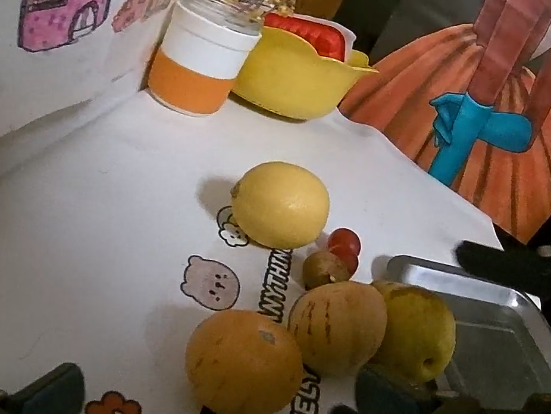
<question>Suppose the white-and-orange jar and the yellow pear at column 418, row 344 switched positions. On which side of the yellow pear would the white-and-orange jar then be, right or left?</question>
<answer>right</answer>
<question>Trimming the picture strip by strip from its bottom, does the white-and-orange jar survive longer than the yellow pear?</question>
<answer>yes</answer>
<question>If the lemon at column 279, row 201 and the yellow pear were both pushed rightward across the camera's view, which of the lemon or the yellow pear would be in the lead?</question>
<answer>the yellow pear</answer>
<question>Moving the yellow pear and the white-and-orange jar only sideways so that one eclipses the other as seen from the camera, which does the eclipsing, the white-and-orange jar or the yellow pear?</question>
<answer>the yellow pear</answer>
